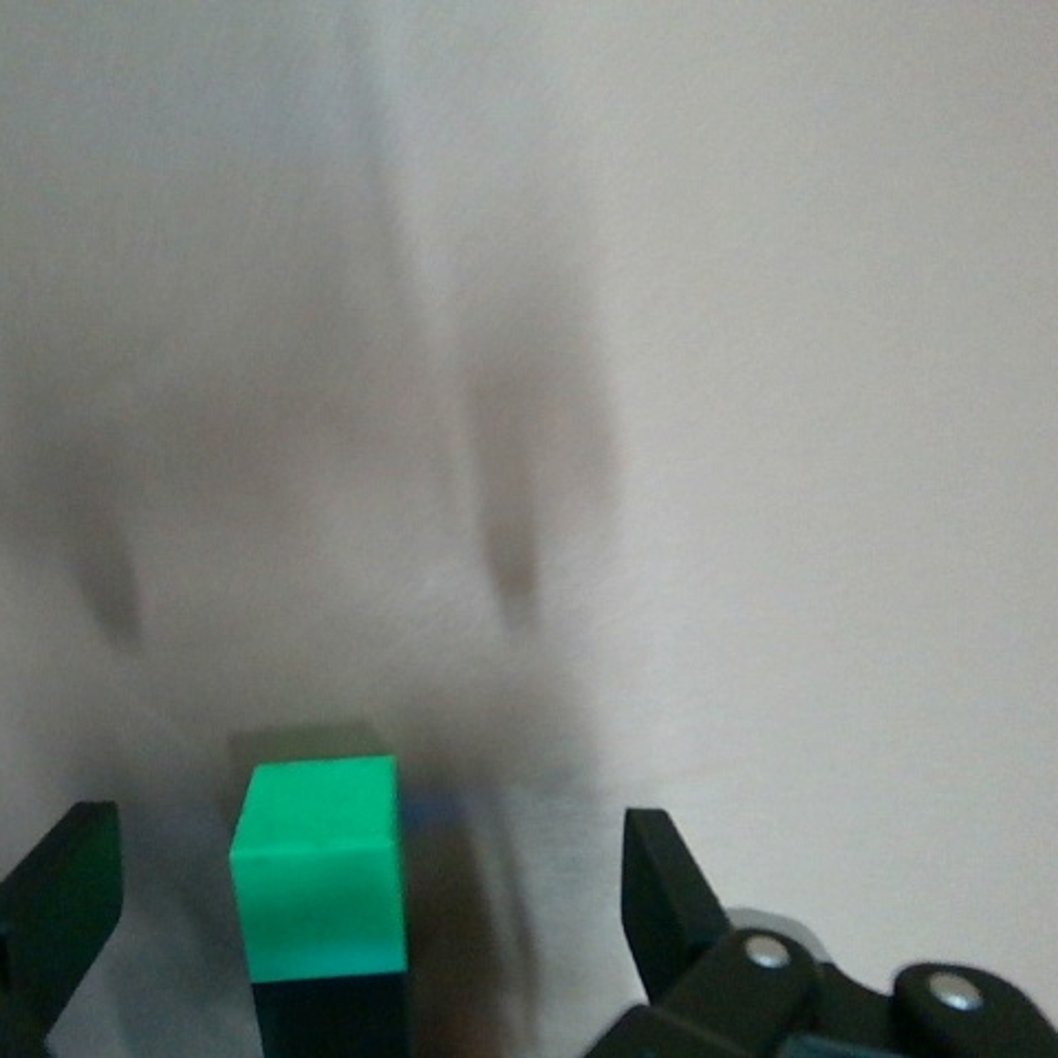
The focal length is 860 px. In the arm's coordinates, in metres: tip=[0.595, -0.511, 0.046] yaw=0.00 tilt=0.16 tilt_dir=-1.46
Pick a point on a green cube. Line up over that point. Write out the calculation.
Green cube: at (316, 854)
Going straight down, the gripper lands at: (374, 861)
Error right in the image ≈ -0.011 m
Error up in the image ≈ 0.004 m
Image right, in the arm's axes = (cos(yaw), sin(yaw)) = (cos(0.00), sin(0.00)) = (1.000, 0.000)
Image up, in the arm's axes = (-sin(yaw), cos(yaw)) = (0.000, 1.000)
Move = error right · image right + error up · image up = -0.011 · (1.000, 0.000) + 0.004 · (0.000, 1.000) = (-0.011, 0.004) m
Goal = tip + move = (0.595, -0.511) + (-0.011, 0.004) = (0.584, -0.507) m
Length of the move = √((-0.011)² + 0.004²) = 0.012 m
Lined up before the move (within 0.02 m)? 0.012 < 0.02, so yes
